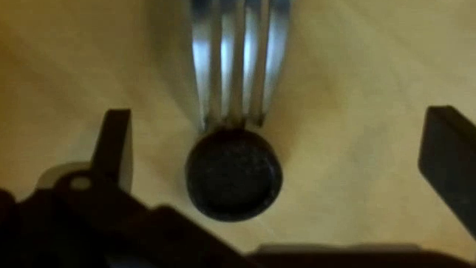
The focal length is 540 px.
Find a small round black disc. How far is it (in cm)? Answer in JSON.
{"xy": [231, 169], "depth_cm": 16.9}
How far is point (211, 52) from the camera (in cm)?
14.5
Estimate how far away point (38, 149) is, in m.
0.170
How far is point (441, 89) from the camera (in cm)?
16.7
